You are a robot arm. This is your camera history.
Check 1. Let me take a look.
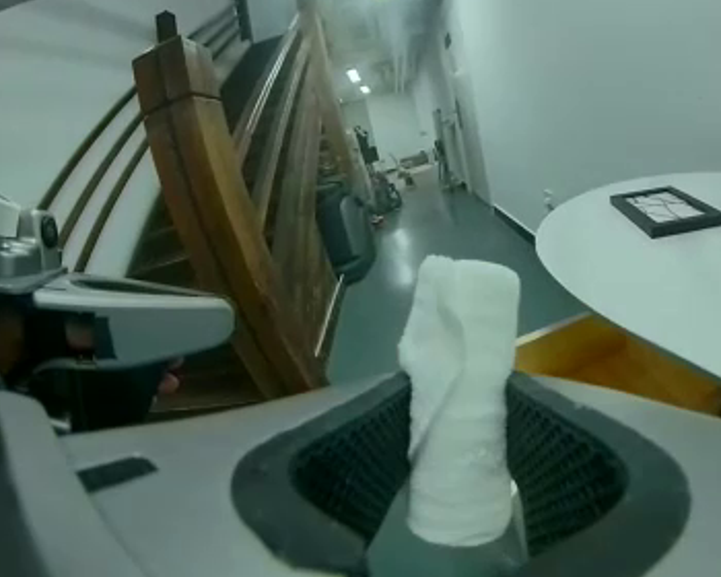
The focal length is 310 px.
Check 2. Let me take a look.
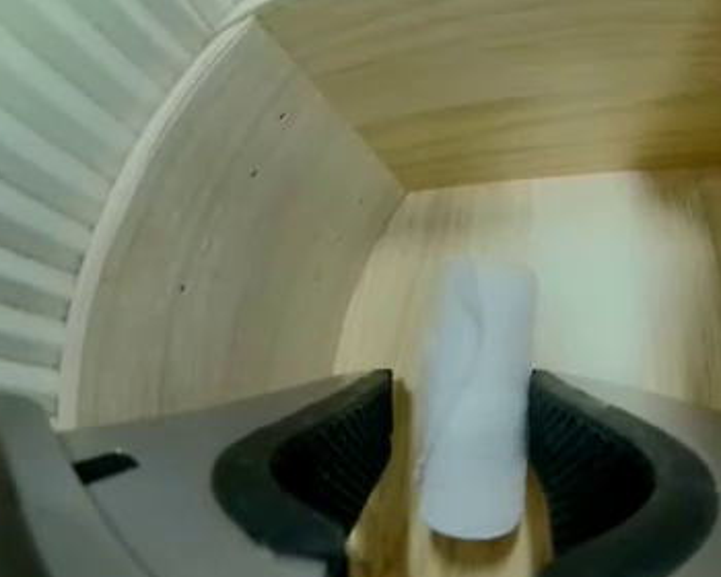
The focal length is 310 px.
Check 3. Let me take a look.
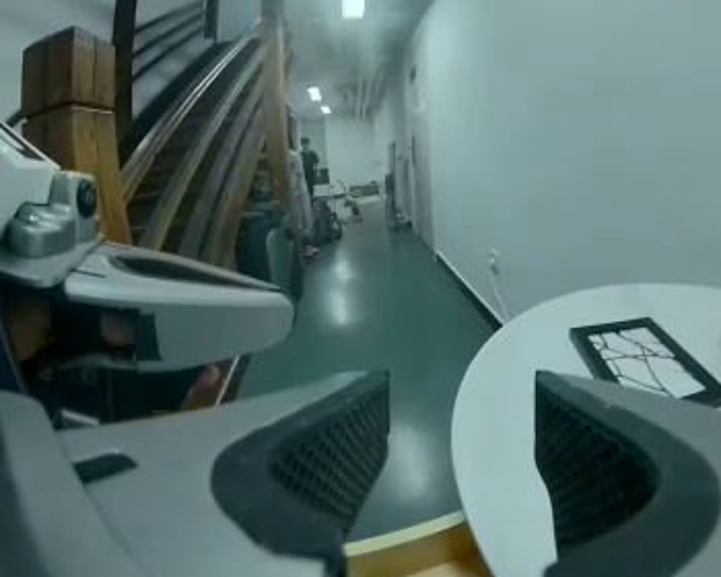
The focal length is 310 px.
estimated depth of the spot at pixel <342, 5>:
76 inches
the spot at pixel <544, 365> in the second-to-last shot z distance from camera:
4 inches
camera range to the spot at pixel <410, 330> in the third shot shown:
70 inches
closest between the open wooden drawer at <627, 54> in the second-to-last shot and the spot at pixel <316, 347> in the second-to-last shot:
the open wooden drawer at <627, 54> in the second-to-last shot
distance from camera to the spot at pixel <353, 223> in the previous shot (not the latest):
5 inches
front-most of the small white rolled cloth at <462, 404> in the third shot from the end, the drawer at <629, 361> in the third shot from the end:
the small white rolled cloth
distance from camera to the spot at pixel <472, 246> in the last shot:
68 inches
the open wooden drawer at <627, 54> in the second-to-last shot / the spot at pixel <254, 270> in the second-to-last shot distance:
5 inches
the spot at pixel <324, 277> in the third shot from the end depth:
74 inches
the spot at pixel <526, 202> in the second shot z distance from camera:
4 inches
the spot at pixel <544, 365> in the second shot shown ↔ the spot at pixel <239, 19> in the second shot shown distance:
6 inches
